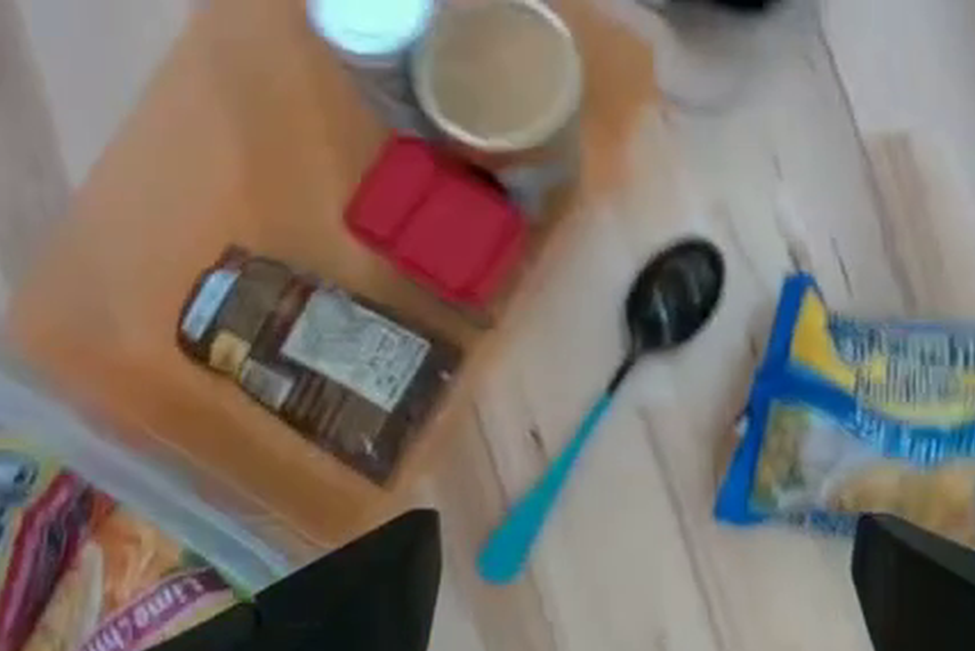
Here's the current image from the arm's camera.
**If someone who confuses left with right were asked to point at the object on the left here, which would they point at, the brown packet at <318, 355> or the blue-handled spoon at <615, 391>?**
the blue-handled spoon

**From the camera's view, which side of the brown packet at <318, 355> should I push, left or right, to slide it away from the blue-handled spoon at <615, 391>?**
right

